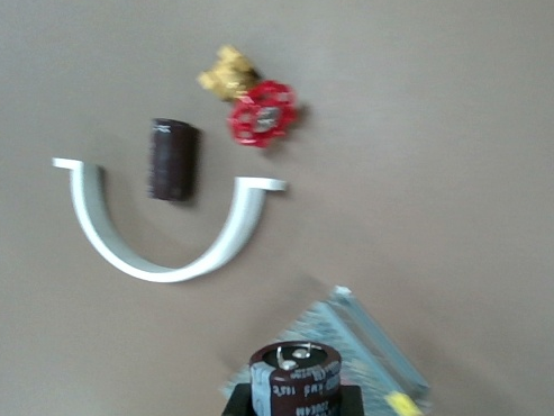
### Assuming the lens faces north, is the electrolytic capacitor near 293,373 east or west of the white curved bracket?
East.

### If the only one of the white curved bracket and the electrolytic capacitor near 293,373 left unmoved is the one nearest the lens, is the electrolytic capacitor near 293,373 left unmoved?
Yes.

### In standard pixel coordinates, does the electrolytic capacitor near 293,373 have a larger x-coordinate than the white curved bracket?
Yes.

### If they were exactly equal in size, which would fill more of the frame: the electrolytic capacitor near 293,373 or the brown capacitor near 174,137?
The electrolytic capacitor.

